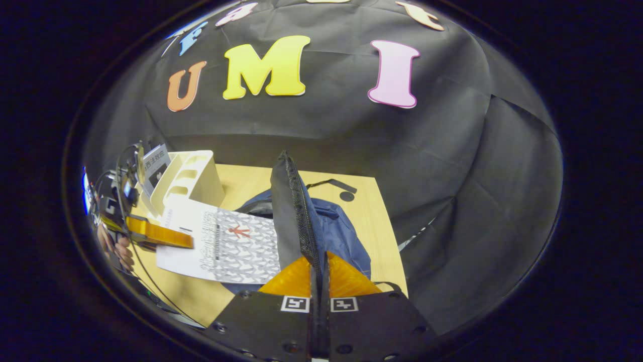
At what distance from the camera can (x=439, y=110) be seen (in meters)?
0.376

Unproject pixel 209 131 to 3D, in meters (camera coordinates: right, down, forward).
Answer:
(-0.504, -0.341, 0.587)

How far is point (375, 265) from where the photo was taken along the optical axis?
0.384m

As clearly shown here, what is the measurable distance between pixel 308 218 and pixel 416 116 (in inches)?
21.61

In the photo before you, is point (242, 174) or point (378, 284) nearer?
point (378, 284)

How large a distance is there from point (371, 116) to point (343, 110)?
0.099 metres

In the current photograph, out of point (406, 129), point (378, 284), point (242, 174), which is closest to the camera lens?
point (378, 284)

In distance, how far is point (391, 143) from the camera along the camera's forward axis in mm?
537

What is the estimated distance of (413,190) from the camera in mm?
657

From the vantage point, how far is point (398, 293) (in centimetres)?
6.9

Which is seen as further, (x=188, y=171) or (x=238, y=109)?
(x=238, y=109)

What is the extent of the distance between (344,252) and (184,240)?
33.1 cm

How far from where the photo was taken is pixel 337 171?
2.296ft

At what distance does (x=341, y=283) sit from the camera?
0.094 meters

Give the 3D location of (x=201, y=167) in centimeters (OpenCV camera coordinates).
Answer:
(-34.5, -9.7, 39.2)

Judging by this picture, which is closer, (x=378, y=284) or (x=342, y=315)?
(x=342, y=315)

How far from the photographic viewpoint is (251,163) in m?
0.706

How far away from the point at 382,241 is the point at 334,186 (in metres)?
0.307

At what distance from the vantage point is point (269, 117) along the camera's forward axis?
53.9 centimetres

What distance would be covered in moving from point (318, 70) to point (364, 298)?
60.9 centimetres

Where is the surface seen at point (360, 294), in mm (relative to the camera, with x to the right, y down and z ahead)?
(25, 65, 78)

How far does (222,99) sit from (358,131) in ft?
1.903

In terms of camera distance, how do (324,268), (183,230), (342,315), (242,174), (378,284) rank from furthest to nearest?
1. (242,174)
2. (378,284)
3. (183,230)
4. (324,268)
5. (342,315)
